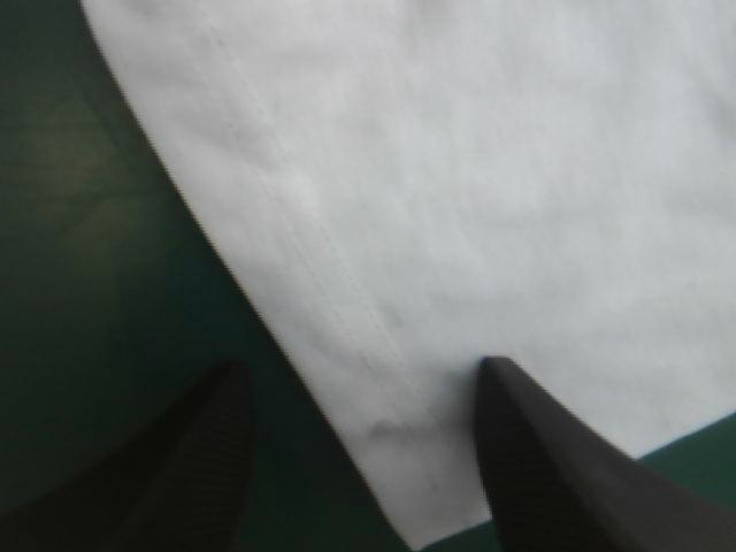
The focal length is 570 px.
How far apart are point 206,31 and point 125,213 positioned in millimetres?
36

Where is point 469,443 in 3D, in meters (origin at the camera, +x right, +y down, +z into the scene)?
(0.023, 0.042, 0.124)

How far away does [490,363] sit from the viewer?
0.111m

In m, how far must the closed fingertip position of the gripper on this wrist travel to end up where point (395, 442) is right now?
0.012

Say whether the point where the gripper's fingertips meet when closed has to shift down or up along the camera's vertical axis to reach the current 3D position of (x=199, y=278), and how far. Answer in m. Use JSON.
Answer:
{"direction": "up", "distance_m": 0.026}

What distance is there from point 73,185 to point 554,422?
0.092m

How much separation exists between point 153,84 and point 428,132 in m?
0.048

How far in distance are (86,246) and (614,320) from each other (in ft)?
0.341

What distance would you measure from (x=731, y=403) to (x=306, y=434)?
0.092 meters

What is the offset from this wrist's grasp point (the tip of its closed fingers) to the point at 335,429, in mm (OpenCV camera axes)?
(-8, 7, 1)

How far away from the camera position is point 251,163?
101 mm

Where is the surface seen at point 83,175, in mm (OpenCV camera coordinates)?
(-50, -13, 103)

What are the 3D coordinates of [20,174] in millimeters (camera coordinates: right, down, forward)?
(-61, -13, 102)

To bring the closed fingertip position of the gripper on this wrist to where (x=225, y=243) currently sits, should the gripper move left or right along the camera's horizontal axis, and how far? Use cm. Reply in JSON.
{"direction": "left", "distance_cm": 2.7}

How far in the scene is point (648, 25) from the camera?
0.323 ft

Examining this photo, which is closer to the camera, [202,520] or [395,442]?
[202,520]

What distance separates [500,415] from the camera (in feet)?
0.331

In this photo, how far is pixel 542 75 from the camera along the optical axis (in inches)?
3.95

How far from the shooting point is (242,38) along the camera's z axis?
95 mm

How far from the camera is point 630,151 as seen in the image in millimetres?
106

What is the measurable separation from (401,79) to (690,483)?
0.113m

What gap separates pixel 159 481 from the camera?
0.073m

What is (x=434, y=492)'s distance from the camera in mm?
128
